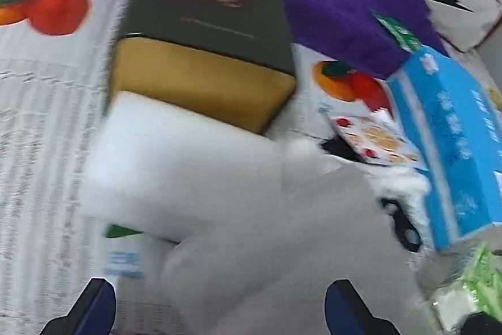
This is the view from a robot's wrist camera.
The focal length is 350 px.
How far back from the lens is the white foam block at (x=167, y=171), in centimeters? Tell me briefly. Estimated at 12.8 cm.
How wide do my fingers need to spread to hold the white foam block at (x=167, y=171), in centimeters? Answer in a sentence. That'd be about 6.9 cm.
